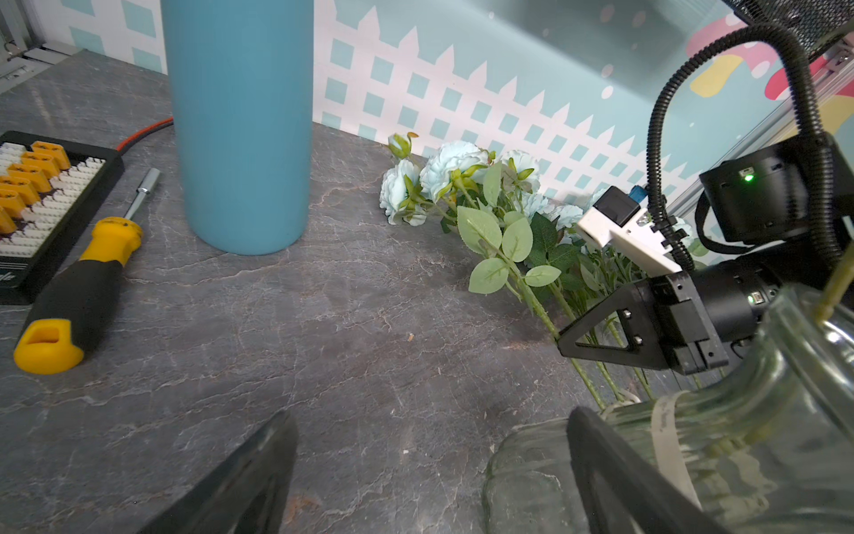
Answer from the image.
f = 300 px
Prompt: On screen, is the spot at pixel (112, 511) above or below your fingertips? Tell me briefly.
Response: The spot at pixel (112, 511) appears below the fingertips in the photo.

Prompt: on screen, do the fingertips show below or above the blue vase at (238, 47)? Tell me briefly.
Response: In the picture, the fingertips are below the blue vase at (238, 47).

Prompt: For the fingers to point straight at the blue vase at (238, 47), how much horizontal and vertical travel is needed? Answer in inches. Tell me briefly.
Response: 4 inches left and 4 inches up to line up with the blue vase at (238, 47).

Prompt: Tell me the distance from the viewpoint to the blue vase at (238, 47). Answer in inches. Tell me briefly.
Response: I'd estimate 6 inches.

